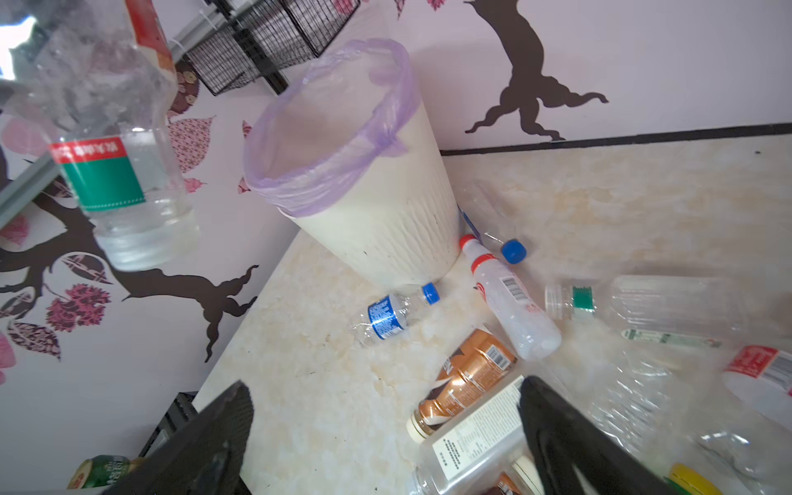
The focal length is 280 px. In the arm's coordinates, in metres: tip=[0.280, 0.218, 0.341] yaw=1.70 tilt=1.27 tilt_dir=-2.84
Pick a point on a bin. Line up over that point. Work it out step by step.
Bin: pixel (376, 215)
Spot straight below the gripper: (518, 473)
Error right in the image ≈ -0.066 m
Error up in the image ≈ 0.223 m
Image right, in the arm's axes = (cos(yaw), sin(yaw)) = (cos(1.70), sin(1.70)) = (-0.129, 0.992)
Image up, in the arm's axes = (-sin(yaw), cos(yaw)) = (-0.992, -0.129)
Move = error right × image right + error up × image up = -0.066 × (-0.129, 0.992) + 0.223 × (-0.992, -0.129) = (-0.213, -0.094) m
Target = tip + move = (0.280, 0.218) + (-0.213, -0.094) = (0.067, 0.124) m
Length of the move = √((-0.213)² + (-0.094)²) = 0.233 m
Lined up before moving (within 0.02 m)? 0.233 ≥ 0.02, so no
